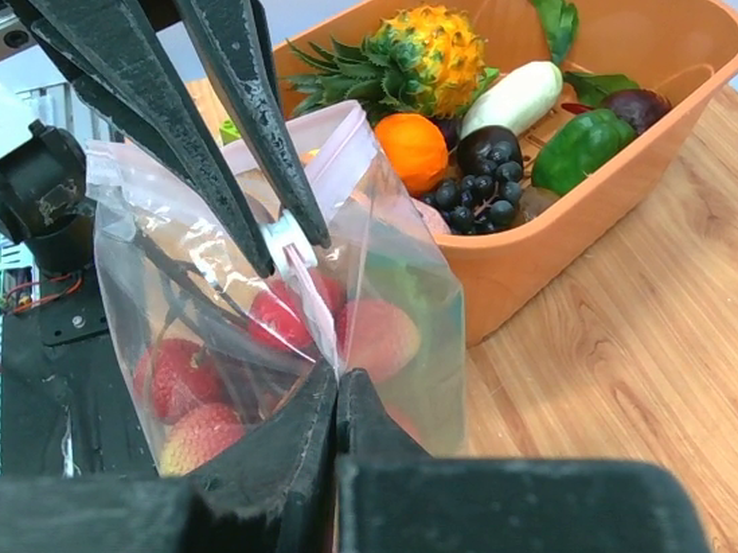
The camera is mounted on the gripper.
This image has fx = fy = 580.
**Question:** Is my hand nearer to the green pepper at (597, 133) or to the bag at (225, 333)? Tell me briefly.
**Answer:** It's the bag that's closer.

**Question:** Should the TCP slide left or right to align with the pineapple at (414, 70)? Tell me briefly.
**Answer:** Going by the photo, right.

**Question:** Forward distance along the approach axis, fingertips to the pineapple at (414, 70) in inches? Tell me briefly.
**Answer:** About 14.4 inches.

